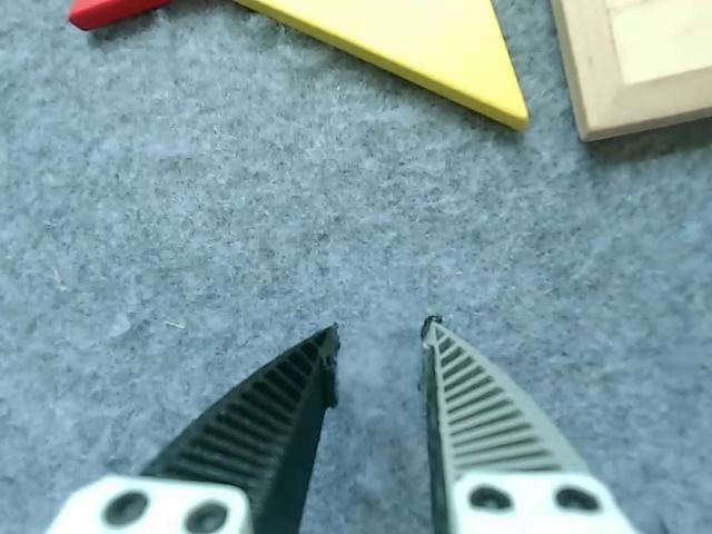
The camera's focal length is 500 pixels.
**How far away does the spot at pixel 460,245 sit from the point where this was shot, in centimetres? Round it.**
Estimated at 13 cm.

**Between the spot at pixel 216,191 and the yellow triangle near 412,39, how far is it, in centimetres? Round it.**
About 7 cm, straight-line.

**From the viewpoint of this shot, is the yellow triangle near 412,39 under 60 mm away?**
Nope.

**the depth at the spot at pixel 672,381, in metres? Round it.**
Estimated at 0.12 m.

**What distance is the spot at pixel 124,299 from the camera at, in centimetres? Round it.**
The spot at pixel 124,299 sits about 15 cm away.

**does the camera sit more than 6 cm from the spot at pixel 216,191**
Yep.

